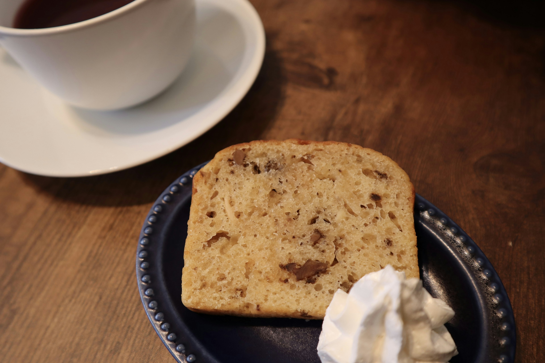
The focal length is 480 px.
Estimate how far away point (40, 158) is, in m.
0.202
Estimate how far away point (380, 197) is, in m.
0.176
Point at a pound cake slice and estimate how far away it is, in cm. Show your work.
Pixel: (294, 227)
Edge pixels: (185, 257), (413, 193)
Apparent span = sqrt((413 - 185)^2 + (257 - 193)^2) = 237 px
Physical span: about 8.6 cm
Distance from the camera = focal length * physical span / apparent span = 480 * 8.6 / 237 = 17.4 cm
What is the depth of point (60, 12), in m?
0.204
